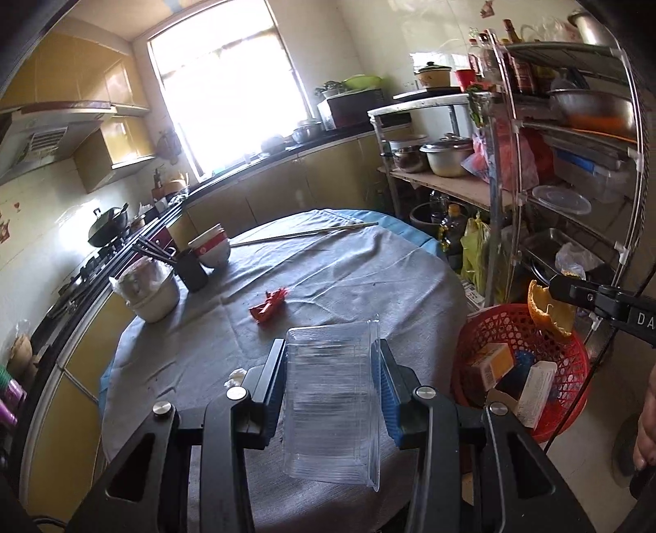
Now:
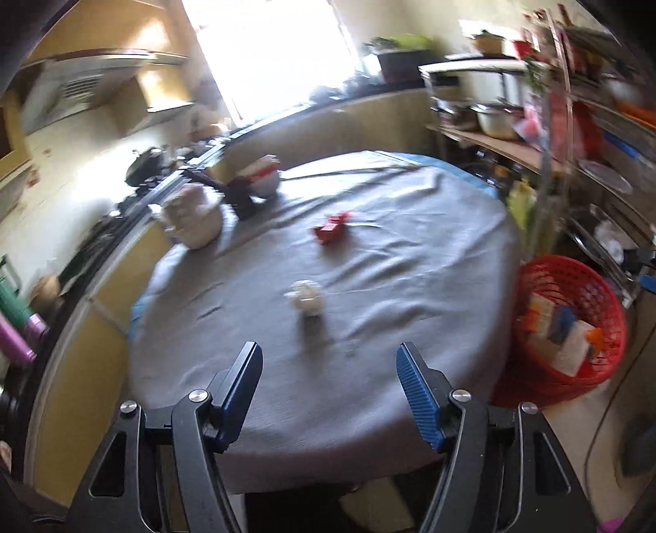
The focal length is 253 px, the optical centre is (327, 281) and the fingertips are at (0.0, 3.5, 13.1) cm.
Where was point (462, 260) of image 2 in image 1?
[395, 336]
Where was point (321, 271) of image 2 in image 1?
[259, 355]
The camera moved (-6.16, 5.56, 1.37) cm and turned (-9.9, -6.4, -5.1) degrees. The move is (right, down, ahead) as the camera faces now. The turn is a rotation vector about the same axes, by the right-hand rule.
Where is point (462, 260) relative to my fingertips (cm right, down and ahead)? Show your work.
In image 1: (395, 336)
Lens distortion: too large to triangulate
Estimated depth ≈ 30.7 cm
Right of the camera ≈ 18.3 cm
Down from the camera ≈ -2.9 cm
From the fingertips = (right, down, depth) - fingertips = (18.3, -2.9, 30.7) - (0.0, 3.5, 13.1) = (18.3, -6.4, 17.6) cm
Is that point where the fingertips would close? no
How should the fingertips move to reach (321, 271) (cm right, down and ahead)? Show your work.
In image 1: (259, 355)
Lens distortion: too large to triangulate
Estimated depth ≈ 38.7 cm
Right of the camera = (x - centre x) * depth / focal length = (321 - 327) * 38.7 / 253 = -0.9 cm
Down from the camera = (y - centre y) * depth / focal length = (271 - 281) * 38.7 / 253 = -1.5 cm
From the fingertips = (right, down, depth) - fingertips = (-0.9, -1.5, 38.7) - (0.0, 3.5, 13.1) = (-0.9, -5.0, 25.6) cm
Is that point where the fingertips would close? no
